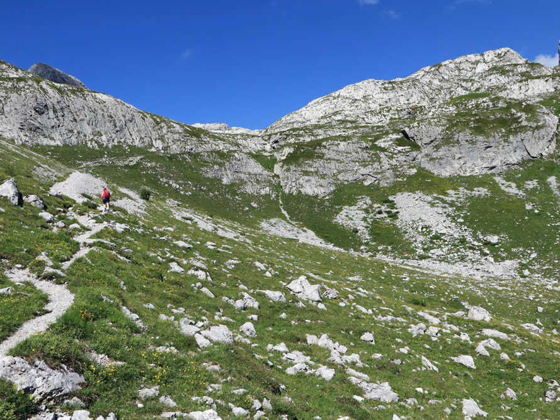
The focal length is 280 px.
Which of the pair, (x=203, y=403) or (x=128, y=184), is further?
(x=128, y=184)

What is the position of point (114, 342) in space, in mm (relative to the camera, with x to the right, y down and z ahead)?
(-6040, 4838, 10216)

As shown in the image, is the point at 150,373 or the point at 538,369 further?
the point at 538,369

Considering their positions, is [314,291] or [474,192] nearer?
[314,291]

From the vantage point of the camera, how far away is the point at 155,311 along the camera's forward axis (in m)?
13.9

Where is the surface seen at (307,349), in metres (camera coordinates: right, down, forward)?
(1.51, 7.59, 15.00)

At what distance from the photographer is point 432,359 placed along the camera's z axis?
16865 millimetres

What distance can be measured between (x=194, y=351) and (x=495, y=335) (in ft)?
72.7

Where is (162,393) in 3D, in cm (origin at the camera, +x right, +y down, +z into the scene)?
(-378, 594, 902)

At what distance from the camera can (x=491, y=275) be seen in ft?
144

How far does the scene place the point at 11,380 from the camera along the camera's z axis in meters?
7.40

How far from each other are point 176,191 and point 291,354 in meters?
72.2

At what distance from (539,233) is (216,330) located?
6368cm

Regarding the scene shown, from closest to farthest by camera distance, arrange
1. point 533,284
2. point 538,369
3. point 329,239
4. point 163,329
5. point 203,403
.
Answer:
point 203,403
point 163,329
point 538,369
point 533,284
point 329,239

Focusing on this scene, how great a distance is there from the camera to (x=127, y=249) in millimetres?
20155

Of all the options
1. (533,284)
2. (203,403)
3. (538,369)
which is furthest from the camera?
(533,284)

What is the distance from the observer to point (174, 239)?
27.2 meters

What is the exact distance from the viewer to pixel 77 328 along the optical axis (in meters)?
10.1

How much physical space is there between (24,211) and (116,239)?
613cm

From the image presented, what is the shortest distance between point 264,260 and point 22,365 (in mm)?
23350

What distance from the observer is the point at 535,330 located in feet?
85.3

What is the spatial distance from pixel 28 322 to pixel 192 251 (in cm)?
1532

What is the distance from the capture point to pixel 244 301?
60.4ft
